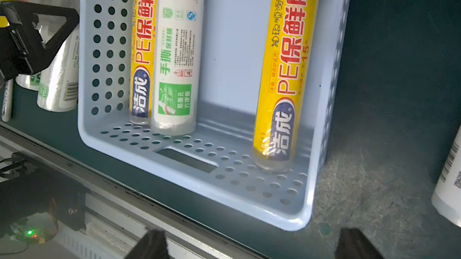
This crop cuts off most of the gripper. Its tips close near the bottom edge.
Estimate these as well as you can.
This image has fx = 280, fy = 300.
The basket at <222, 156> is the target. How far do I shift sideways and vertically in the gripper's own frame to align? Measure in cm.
You'd move 2.2 cm to the left and 9.0 cm down.
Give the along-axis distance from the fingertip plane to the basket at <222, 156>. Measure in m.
Close to 0.158 m.
